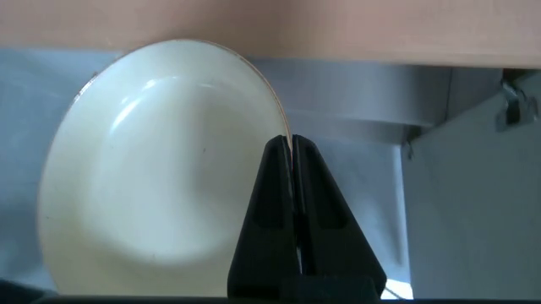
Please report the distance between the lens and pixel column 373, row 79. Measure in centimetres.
50 cm
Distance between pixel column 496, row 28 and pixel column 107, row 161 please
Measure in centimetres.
22 cm
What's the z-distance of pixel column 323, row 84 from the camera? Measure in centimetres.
53 cm
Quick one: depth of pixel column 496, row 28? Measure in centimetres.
14 cm
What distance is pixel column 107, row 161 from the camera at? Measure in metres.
0.16 m
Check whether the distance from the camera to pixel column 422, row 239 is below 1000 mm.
yes
